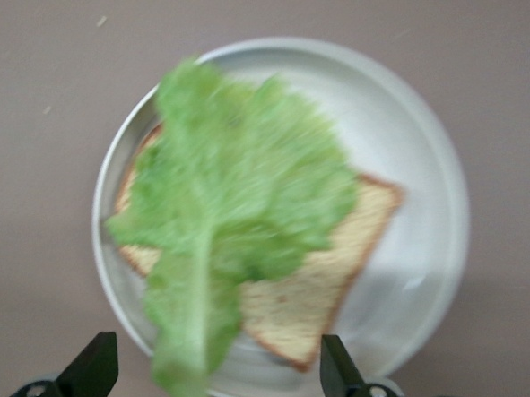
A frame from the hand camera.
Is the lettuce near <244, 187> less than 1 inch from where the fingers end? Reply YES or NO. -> NO
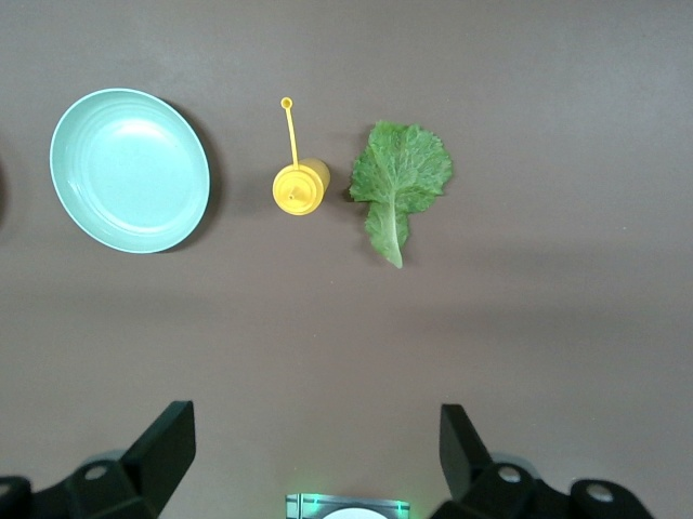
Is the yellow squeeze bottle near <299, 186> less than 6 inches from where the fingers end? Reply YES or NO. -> NO
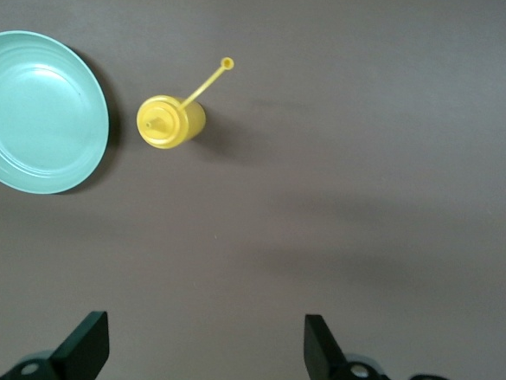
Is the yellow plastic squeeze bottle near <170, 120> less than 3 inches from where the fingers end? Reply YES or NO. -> NO
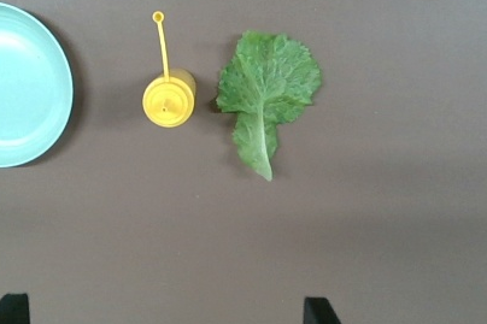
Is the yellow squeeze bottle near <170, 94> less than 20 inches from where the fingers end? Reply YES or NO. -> YES
